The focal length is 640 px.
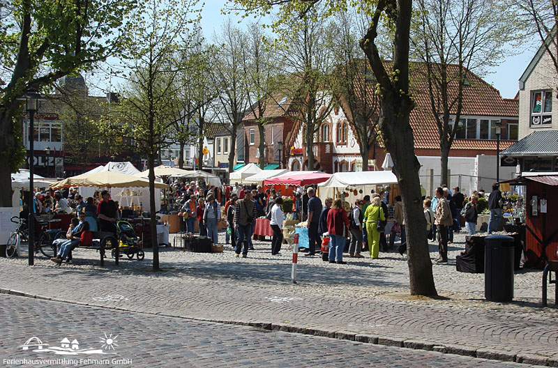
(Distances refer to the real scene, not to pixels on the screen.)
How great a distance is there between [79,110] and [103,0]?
5.80 metres

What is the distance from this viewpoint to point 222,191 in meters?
36.8

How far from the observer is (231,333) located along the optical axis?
8.85 m

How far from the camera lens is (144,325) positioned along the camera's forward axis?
30.2ft

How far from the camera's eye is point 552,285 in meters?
12.7

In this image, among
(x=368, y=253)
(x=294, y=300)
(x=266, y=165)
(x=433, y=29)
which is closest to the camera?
(x=294, y=300)

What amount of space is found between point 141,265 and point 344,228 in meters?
5.38

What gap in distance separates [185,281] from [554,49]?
27851mm

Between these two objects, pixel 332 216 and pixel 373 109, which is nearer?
pixel 332 216

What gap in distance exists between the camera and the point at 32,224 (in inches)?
639

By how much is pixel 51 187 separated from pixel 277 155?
3783 centimetres

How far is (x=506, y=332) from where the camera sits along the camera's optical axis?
862 cm

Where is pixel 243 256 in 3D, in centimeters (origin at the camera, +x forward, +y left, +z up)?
(1845, 104, -209)

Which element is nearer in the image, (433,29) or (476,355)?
(476,355)

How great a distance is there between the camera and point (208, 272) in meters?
15.3

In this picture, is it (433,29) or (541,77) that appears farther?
(541,77)

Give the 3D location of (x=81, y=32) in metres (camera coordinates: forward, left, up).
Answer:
(17.14, 5.31, 4.09)

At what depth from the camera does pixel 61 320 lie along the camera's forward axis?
9.38 metres

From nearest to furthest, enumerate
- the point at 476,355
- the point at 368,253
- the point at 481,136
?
the point at 476,355
the point at 368,253
the point at 481,136

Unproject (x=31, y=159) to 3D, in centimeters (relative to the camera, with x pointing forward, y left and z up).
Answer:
(1622, 630, 61)

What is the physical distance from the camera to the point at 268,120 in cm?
4291

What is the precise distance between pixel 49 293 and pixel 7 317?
2.60 meters

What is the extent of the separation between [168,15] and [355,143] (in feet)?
109
